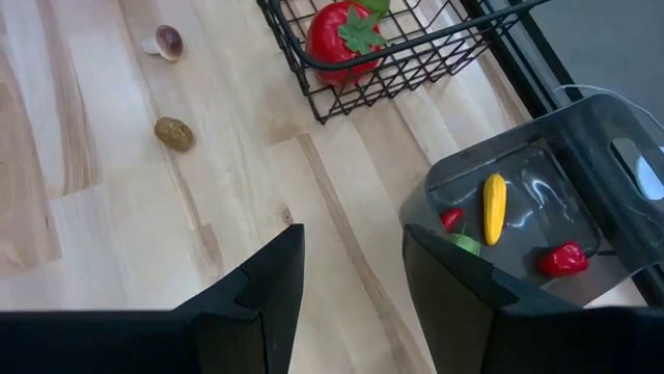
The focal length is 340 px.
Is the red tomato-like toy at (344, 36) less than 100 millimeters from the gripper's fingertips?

nope

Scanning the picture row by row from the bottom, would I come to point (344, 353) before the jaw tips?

yep

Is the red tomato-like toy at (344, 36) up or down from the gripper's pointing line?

up

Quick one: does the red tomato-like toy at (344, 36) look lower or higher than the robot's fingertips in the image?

higher

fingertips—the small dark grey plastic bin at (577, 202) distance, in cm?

31.9

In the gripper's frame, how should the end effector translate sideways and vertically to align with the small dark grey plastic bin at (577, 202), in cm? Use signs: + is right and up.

[23.1, -7.6]

